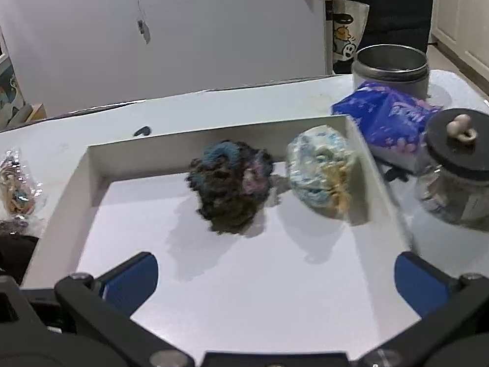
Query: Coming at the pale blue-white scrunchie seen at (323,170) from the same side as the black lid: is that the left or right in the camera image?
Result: Right
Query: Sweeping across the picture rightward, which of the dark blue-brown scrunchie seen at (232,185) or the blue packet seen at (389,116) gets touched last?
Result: The blue packet
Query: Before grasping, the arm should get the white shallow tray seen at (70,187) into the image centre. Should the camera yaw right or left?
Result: Left
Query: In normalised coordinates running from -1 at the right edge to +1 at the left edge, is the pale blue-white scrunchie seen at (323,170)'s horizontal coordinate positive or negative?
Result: Negative
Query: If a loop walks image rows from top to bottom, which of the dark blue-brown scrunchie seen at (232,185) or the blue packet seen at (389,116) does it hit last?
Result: The dark blue-brown scrunchie
